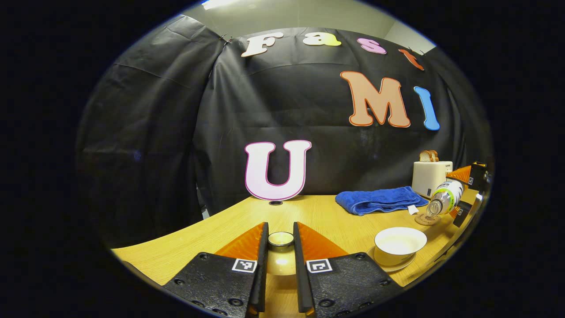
Operator: Which is nearer in depth, the teacup lid at (281, 241) or the surface at (327, 126)?
Robot: The teacup lid at (281, 241)
Operator: Going by depth from the camera, is the surface at (387, 167) the nearer one relative to the surface at (243, 99)?
Robot: Yep
Operator: depth check: the surface at (193, 79) vs the surface at (374, 193), which is farther
Robot: The surface at (193, 79)
Operator: Estimate how far from the lens the surface at (231, 70) is. A rough figure will do.
Robot: 28 inches
